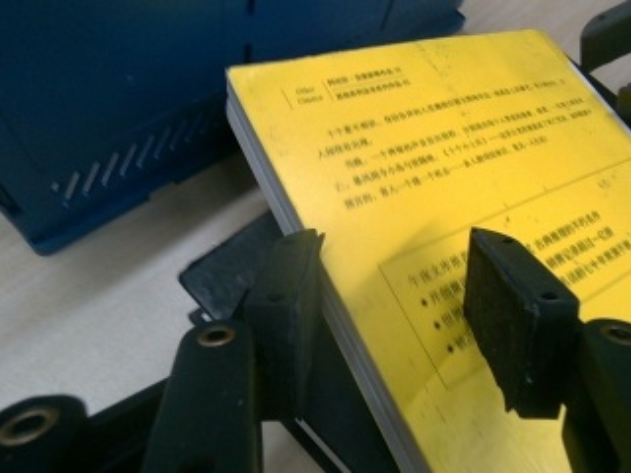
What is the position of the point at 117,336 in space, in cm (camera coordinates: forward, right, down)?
(14.2, -6.3, 3.2)

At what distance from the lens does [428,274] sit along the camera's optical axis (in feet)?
0.32

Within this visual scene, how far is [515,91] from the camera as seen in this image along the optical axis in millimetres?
153

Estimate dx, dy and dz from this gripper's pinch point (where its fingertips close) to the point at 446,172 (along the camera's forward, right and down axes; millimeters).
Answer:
(15, 20, -27)

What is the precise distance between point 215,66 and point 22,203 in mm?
70

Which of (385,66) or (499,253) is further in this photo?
(385,66)

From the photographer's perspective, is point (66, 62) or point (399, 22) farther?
point (399, 22)

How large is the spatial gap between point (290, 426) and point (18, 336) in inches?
3.43

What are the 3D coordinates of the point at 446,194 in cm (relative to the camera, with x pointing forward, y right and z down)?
(11.6, 3.6, -1.2)

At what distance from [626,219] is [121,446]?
15.5 cm

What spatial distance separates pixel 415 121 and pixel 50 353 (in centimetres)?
13.3

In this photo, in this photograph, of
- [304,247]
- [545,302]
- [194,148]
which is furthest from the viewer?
[194,148]

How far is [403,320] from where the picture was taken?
0.296 ft

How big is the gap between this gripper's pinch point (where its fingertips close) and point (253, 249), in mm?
38

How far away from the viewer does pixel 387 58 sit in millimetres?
145

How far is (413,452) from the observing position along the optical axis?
0.268 ft

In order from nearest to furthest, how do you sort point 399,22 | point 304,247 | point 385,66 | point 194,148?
point 304,247
point 385,66
point 194,148
point 399,22

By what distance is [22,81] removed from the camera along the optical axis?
0.10m

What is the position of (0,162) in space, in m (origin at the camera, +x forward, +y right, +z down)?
(0.113, -0.078, -0.018)

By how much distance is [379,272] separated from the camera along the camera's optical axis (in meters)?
0.09

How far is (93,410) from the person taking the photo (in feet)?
0.43

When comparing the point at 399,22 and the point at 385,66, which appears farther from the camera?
the point at 399,22

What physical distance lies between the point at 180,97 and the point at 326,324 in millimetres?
89

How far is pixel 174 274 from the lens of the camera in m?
0.15

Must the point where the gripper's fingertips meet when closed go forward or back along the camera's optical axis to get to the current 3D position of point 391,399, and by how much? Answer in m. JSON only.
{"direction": "back", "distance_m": 0.029}

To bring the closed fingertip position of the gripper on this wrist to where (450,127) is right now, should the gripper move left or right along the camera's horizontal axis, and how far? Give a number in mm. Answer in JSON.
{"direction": "right", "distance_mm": 24}

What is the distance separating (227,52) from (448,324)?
0.11m
